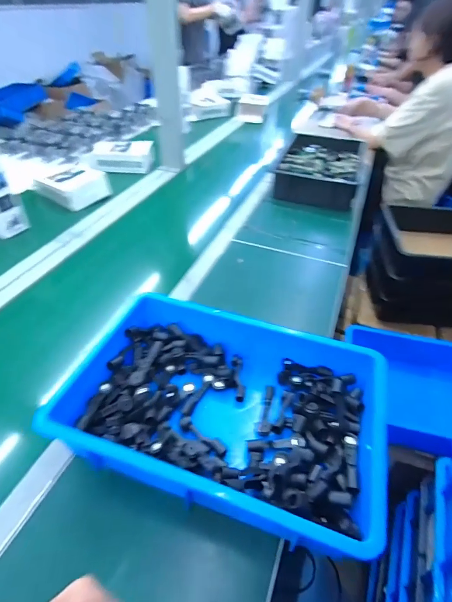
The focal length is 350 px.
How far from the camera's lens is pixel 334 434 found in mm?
473

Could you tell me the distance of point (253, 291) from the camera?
879mm

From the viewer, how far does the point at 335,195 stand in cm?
109.4

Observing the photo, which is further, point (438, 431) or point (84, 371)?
point (438, 431)

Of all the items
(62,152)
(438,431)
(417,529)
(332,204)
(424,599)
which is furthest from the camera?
(62,152)

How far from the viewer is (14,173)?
1.271 meters

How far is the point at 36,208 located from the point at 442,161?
1476 mm

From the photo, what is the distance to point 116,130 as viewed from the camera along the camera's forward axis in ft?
5.120

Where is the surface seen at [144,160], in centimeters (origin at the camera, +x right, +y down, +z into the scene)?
(-30.3, -52.1, 128.2)

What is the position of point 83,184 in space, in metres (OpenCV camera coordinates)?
(-0.440, -0.361, 1.072)

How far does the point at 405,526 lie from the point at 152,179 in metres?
1.206

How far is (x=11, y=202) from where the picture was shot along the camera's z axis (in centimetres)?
91.7

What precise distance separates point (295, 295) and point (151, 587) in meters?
0.610

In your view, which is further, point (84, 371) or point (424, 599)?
point (424, 599)

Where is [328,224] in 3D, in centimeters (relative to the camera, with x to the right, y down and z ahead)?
(30.7, -22.9, 103.4)

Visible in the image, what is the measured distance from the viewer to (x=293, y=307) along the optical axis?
83.4cm

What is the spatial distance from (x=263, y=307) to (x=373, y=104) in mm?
1458

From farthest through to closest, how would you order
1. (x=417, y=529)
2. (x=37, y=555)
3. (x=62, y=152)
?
(x=62, y=152), (x=417, y=529), (x=37, y=555)

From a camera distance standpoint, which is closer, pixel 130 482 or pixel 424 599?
pixel 130 482

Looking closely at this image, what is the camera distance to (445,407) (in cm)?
86.5

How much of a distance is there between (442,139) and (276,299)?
1085 mm

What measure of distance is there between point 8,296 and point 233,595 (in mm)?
679

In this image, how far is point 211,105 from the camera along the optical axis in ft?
6.000
